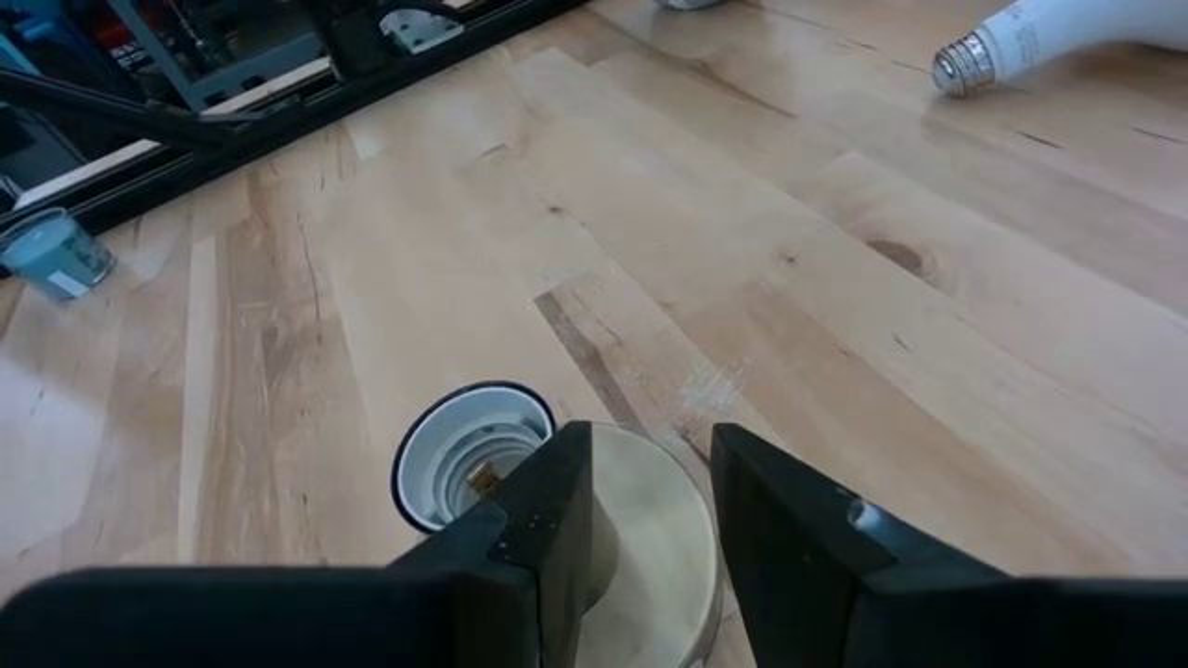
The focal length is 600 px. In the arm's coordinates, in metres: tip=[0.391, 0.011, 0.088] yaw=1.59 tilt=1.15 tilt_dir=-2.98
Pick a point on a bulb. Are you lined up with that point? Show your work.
Bulb: at (1042, 28)
Where the gripper would land, going straight down: (733, 615)
Error right in the image ≈ 0.182 m
Error up in the image ≈ 0.230 m
Image right, in the arm's axes = (cos(yaw), sin(yaw)) = (cos(1.59), sin(1.59)) = (-0.019, 1.000)
Image up, in the arm's axes = (-sin(yaw), cos(yaw)) = (-1.000, -0.019)
Move = error right · image right + error up · image up = 0.182 · (-0.019, 1.000) + 0.230 · (-1.000, -0.019) = (-0.233, 0.178) m
New position = tip + move = (0.391, 0.011) + (-0.233, 0.178) = (0.158, 0.189) m
Distance to move = √((-0.233)² + 0.178²) = 0.293 m
Lined up (within 0.02 m)? 0.293 ≥ 0.02, so no
